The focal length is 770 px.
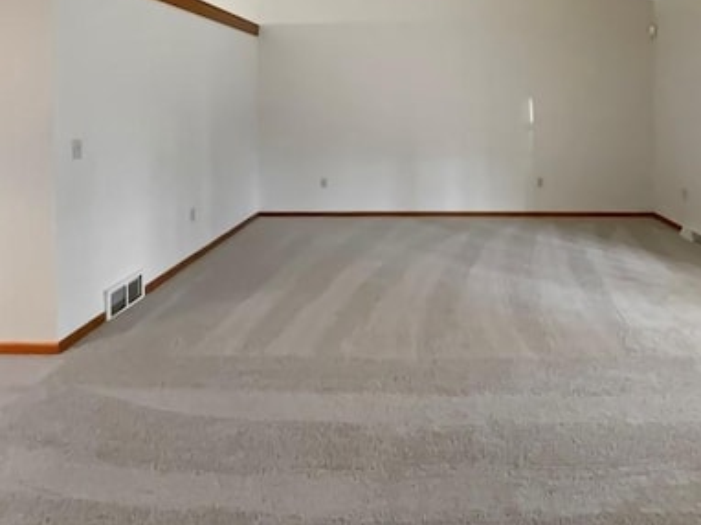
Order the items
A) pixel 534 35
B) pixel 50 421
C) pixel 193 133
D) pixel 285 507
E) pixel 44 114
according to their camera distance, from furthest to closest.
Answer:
pixel 534 35 > pixel 193 133 > pixel 44 114 > pixel 50 421 > pixel 285 507

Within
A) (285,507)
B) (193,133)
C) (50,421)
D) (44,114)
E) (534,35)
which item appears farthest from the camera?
(534,35)

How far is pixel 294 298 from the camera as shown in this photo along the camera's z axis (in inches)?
205

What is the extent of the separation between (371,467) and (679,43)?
6.12 meters

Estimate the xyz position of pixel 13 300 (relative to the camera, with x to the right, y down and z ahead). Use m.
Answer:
(-1.72, 0.18, 4.16)

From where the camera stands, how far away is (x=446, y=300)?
5.03 metres

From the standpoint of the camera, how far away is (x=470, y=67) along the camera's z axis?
8559 millimetres

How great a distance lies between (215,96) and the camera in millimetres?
7073

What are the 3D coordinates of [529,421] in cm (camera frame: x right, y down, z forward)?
(72, 63, 310)

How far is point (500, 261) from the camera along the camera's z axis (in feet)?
20.4

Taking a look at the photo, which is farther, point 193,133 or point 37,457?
point 193,133

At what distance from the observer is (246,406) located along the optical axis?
337cm

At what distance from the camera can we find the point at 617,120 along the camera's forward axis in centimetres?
844

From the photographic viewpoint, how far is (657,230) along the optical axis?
755cm

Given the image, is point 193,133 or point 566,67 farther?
point 566,67

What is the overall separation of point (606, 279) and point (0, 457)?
13.3 ft

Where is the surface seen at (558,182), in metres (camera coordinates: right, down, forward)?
(2.39, -0.91, 8.65)

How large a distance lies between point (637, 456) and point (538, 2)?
6.70m

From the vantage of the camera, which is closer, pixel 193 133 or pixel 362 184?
pixel 193 133

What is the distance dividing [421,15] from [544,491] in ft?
22.8

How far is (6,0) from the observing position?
154 inches

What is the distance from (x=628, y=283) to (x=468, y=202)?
11.8ft

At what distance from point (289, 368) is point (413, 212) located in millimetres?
5283
